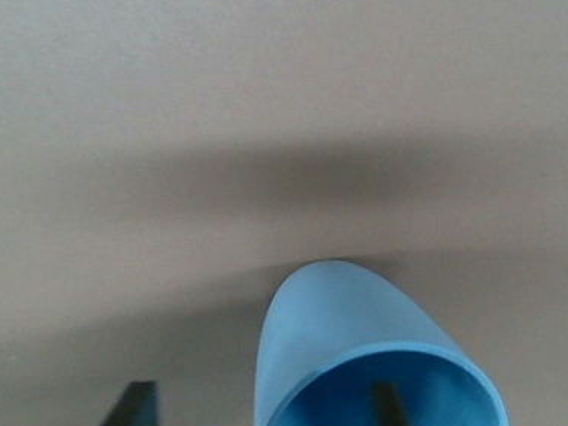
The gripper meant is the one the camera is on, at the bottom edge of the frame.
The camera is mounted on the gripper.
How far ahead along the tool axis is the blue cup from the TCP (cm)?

1.9 centimetres

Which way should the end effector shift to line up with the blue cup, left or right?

Right

